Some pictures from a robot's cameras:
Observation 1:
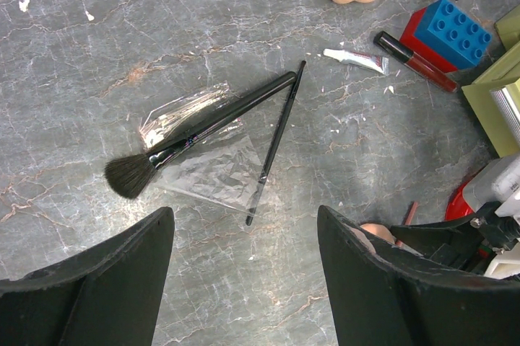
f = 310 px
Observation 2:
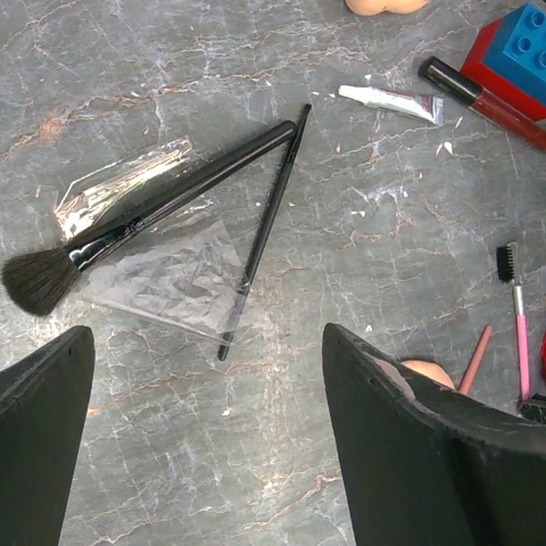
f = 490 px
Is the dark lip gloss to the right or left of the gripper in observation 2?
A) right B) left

A)

